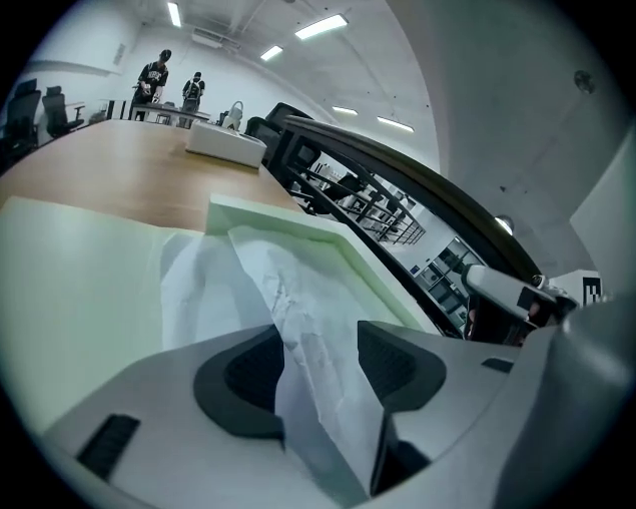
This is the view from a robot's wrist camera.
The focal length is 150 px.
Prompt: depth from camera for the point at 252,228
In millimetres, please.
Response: Relative to the camera, the point at 252,228 sits at a depth of 180 millimetres.

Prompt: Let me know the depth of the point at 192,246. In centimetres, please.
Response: Seen from the camera, the point at 192,246 lies at a depth of 14.1 centimetres.

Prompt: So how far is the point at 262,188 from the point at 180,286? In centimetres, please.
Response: The direct distance between the point at 262,188 and the point at 180,286 works out to 34.2 centimetres.

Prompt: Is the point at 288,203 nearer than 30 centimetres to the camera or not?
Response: no

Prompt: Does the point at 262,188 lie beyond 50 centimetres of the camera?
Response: no

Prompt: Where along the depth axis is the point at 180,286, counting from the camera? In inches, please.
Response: In this image, the depth of the point at 180,286 is roughly 4.2 inches.

